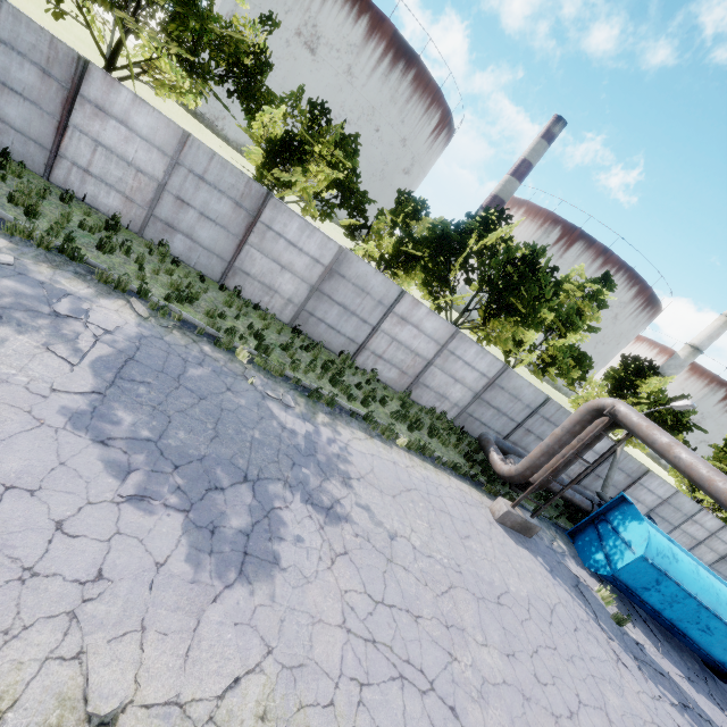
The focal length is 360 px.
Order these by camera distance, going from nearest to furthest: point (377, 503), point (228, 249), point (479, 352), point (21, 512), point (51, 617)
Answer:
point (51, 617), point (21, 512), point (377, 503), point (228, 249), point (479, 352)

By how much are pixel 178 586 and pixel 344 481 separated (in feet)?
14.5

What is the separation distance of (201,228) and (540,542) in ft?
52.6

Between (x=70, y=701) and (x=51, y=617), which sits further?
(x=51, y=617)

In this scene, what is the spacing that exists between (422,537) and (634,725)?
6099 mm

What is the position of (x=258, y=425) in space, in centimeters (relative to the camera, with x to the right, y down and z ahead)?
(-240, 141, 830)

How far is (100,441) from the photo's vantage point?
5.62 metres

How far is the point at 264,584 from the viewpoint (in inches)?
214

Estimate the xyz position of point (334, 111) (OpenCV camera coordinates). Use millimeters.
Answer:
(-5025, -43651, 63062)

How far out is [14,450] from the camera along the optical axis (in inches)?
188

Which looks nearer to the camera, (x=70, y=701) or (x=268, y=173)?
(x=70, y=701)

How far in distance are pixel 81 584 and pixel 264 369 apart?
6.62 meters

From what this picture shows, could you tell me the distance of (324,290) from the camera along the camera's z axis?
45.1 feet

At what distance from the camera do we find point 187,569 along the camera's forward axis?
16.2ft

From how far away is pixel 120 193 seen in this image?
11.7 meters

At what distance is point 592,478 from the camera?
1967 centimetres

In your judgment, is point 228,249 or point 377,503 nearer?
point 377,503

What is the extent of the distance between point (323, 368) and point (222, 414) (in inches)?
211

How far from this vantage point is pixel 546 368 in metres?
23.1

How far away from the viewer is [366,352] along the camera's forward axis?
15055 millimetres

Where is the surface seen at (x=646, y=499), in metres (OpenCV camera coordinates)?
(16.23, 7.77, 20.81)

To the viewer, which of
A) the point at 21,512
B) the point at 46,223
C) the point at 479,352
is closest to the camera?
the point at 21,512

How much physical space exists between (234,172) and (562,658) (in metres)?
16.1
